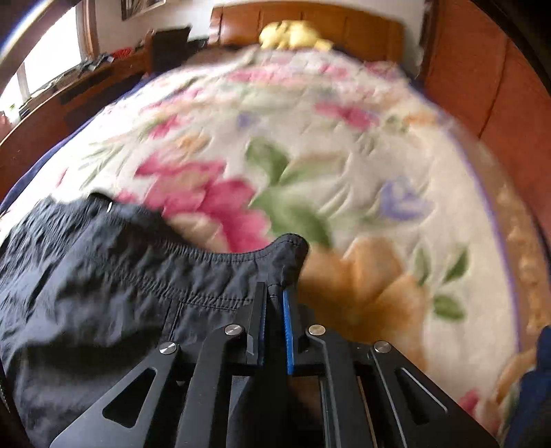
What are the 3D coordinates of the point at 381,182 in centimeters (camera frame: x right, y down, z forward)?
(13.2, -6.4, 24.1)

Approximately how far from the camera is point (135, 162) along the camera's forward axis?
278 millimetres

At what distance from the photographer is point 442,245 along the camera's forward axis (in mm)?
187

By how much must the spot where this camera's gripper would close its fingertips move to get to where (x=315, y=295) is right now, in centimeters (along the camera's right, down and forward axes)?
(3.1, 1.4, 4.1)

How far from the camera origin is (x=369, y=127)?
32.8 centimetres

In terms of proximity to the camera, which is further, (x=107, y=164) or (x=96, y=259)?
(x=107, y=164)

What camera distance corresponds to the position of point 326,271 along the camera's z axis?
18.1cm

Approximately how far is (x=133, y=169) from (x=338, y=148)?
12.35 inches

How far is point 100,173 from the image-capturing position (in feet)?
0.89

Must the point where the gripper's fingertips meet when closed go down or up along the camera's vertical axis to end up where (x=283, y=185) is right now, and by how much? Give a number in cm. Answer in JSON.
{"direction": "up", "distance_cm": 9.1}

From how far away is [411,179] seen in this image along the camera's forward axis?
0.810 ft

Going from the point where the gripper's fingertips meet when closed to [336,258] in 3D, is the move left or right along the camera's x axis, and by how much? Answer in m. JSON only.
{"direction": "right", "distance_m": 0.054}

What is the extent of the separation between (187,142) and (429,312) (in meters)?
0.39

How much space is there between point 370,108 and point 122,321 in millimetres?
558

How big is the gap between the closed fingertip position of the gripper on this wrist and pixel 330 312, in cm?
6.2

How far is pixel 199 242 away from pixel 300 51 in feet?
3.82

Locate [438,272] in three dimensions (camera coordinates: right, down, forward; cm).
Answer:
(16.7, 4.0, 17.0)

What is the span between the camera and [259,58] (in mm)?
779

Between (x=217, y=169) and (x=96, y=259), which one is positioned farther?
(x=217, y=169)

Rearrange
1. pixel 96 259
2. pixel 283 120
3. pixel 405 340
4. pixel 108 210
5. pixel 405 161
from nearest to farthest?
pixel 405 340 → pixel 96 259 → pixel 108 210 → pixel 405 161 → pixel 283 120

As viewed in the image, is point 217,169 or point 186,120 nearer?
point 217,169

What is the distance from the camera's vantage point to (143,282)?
15.9 cm

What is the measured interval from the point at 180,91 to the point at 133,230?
1.823 ft

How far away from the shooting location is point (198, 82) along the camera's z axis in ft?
1.85

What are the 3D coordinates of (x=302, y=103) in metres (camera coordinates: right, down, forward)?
(0.054, -0.264, 0.373)

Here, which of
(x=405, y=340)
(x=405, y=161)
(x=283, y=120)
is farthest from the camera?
(x=283, y=120)

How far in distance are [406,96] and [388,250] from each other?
1.934 ft
